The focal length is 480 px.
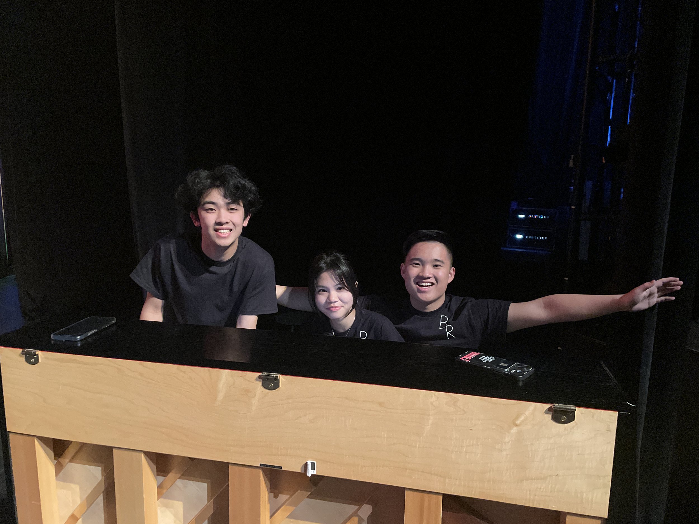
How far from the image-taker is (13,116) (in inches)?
62.7

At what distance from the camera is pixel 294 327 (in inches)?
59.7

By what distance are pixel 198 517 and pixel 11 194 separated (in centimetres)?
124

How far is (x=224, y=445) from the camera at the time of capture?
112 cm

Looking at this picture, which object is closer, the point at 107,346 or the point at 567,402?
the point at 567,402

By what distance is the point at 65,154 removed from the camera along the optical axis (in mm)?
1585

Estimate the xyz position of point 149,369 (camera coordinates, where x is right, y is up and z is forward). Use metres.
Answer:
(-0.47, -0.25, 1.12)

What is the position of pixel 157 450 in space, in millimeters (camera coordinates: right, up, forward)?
(-458, -452, 1150)

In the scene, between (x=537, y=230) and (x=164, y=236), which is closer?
(x=537, y=230)

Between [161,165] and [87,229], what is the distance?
0.36 meters

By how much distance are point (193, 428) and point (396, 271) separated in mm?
683

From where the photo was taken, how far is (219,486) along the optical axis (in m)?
1.21

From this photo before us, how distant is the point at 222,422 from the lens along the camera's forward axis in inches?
43.8

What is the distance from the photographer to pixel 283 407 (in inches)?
42.4

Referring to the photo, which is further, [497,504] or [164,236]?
[164,236]

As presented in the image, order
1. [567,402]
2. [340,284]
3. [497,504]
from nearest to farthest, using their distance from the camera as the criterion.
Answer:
[567,402], [497,504], [340,284]

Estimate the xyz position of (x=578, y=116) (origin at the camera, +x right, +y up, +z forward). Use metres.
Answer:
(0.59, 0.37, 1.23)

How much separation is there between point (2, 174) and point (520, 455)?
179cm

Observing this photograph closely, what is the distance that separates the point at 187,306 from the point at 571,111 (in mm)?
1255

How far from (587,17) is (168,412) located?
1.41 metres

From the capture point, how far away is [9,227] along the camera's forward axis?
65.0 inches

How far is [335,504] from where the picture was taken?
1.15 m

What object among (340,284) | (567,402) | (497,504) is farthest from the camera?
(340,284)
